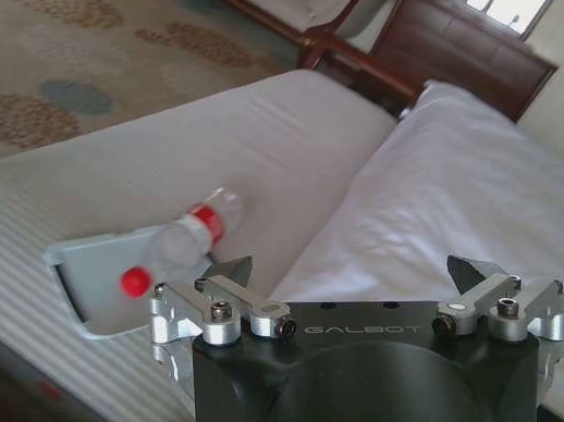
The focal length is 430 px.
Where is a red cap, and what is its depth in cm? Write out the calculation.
Pixel: (135, 281)
Edge pixels: (126, 271), (145, 291)
Span in pixels = √((145 − 126)² + (291 − 271)²) = 28 px
True span ≈ 3.0 cm
Distance = focal length × true span / span in pixels = 430 × 3.0 / 28 = 46.1 cm
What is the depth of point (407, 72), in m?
3.088
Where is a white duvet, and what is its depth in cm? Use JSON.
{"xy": [454, 183], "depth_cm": 81.0}
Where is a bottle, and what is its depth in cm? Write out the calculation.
Pixel: (186, 239)
Edge pixels: (163, 226), (199, 262)
Span in pixels = √((199 − 163)² + (262 − 226)²) = 51 px
True span ≈ 6.4 cm
Distance = focal length × true span / span in pixels = 430 × 6.4 / 51 = 54.0 cm
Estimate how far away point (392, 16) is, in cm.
300.4
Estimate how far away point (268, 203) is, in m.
0.784
